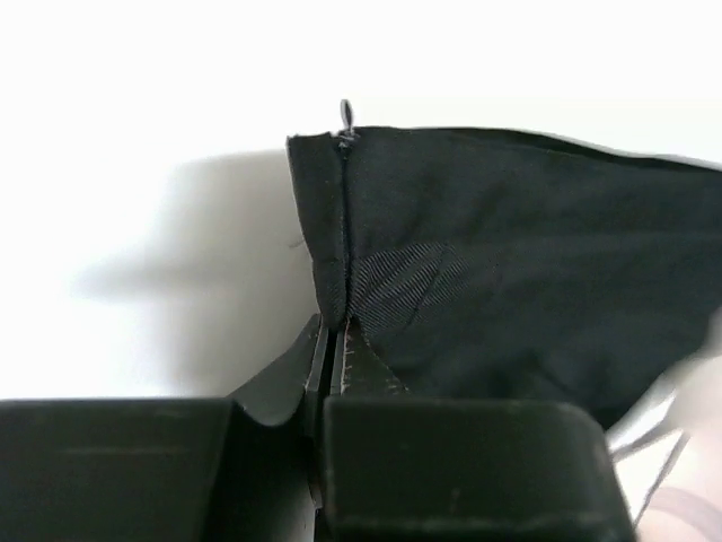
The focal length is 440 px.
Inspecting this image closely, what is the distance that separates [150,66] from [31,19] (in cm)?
4.7

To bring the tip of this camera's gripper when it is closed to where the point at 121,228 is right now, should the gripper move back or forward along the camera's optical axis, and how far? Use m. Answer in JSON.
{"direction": "forward", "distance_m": 0.079}

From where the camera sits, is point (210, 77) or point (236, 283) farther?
point (236, 283)

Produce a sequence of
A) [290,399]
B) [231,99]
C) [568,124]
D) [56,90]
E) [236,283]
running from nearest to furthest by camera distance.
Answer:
[290,399] < [56,90] < [231,99] < [236,283] < [568,124]

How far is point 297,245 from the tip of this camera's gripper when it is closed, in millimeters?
137

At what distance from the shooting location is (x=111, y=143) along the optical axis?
0.214 metres

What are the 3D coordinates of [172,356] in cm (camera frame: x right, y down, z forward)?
(-10.9, 4.9, 26.7)

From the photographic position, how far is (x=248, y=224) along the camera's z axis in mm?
261

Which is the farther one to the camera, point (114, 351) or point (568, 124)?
point (568, 124)

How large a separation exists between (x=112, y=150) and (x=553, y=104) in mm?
309

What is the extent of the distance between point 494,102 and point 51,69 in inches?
10.53

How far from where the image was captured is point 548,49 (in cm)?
32.5

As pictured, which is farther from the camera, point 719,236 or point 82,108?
point 719,236

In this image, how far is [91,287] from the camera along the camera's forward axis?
232 millimetres

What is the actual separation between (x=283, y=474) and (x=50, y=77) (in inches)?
8.47

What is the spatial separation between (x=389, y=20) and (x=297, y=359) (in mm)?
234

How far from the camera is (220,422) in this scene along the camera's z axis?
0.041 m

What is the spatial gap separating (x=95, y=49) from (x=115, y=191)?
6.5cm

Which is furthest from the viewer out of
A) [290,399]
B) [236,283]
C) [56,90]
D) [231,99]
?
[236,283]

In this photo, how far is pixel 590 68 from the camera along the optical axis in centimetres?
34.7

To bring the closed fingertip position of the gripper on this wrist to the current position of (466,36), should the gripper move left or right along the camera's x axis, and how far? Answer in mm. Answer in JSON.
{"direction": "right", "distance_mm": 80}

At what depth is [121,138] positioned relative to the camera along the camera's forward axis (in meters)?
0.215

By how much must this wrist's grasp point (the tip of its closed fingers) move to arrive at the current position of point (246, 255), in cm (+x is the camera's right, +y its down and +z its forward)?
(-5.8, -2.9, 11.7)

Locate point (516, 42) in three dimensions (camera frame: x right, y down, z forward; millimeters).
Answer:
(115, -164, 309)

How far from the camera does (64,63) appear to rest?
7.67 inches

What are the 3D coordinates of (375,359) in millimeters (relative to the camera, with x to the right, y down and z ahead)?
(5, 19, 102)

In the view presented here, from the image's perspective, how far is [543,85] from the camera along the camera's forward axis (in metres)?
0.332
